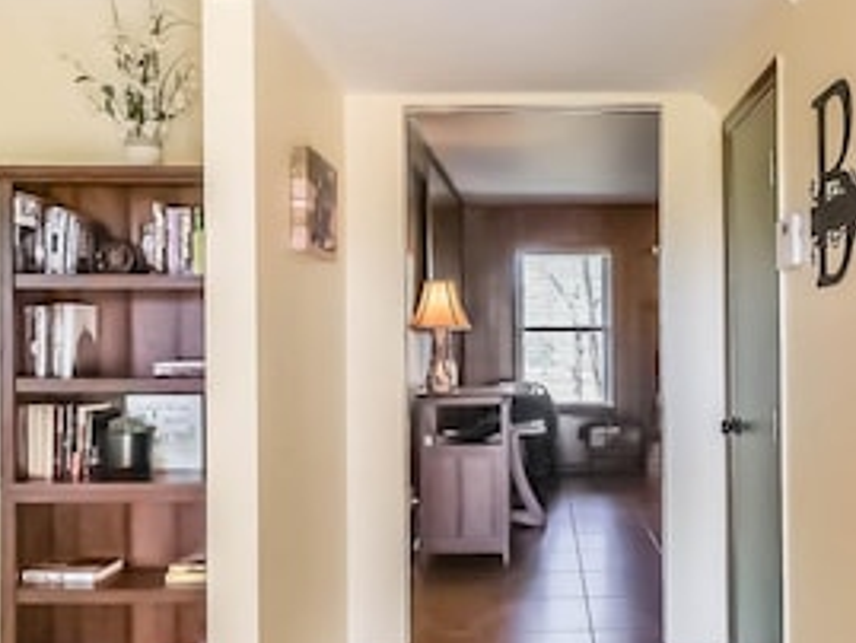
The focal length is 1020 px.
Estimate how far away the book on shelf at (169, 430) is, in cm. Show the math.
Edge pixels: (165, 394), (165, 474)
Real size ≈ 27.4 cm
Apparent size = 474 − 394 = 80 px
Distance from the camera = focal length × real size ÷ apparent size = 1020 × 27.4 ÷ 80 = 349.4 cm
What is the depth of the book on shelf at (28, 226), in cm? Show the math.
Edge pixels: (28, 192), (28, 272)
Real size ≈ 25.6 cm
Apparent size = 272 − 192 = 80 px
Distance from the camera = focal length × real size ÷ apparent size = 1020 × 25.6 ÷ 80 = 326.4 cm
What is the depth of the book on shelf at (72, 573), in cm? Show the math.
Edge pixels: (19, 577), (123, 570)
Real size ≈ 33.9 cm
Apparent size = √((123 − 19)² + (577 − 570)²) = 104 px
Distance from the camera = focal length × real size ÷ apparent size = 1020 × 33.9 ÷ 104 = 332.5 cm
